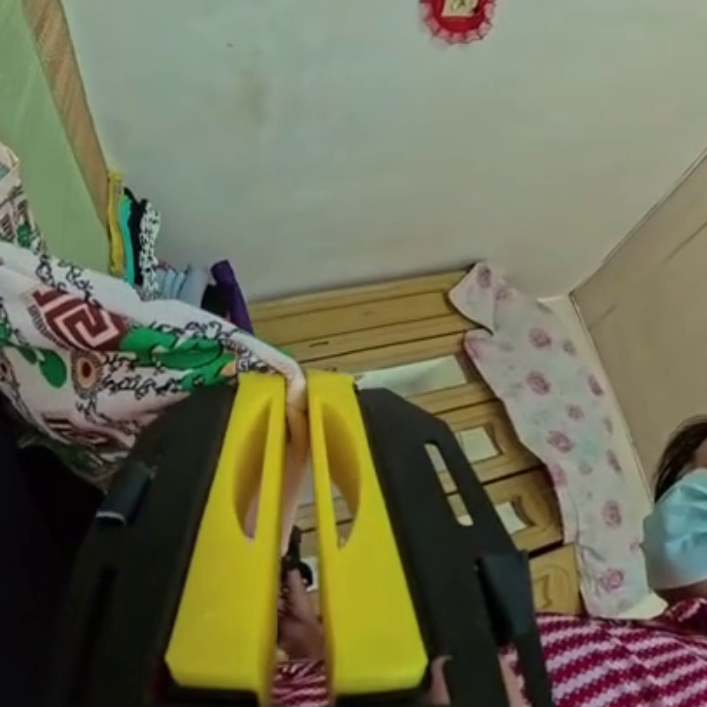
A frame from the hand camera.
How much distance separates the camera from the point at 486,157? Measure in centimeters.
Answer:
215.0 centimeters
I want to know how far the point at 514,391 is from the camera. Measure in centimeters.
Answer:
253.7 centimeters
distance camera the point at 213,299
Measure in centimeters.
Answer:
197.7 centimeters
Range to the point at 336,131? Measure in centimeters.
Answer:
179.8 centimeters
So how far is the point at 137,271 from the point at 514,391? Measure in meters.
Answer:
1.935 meters
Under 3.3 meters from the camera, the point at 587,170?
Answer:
Yes
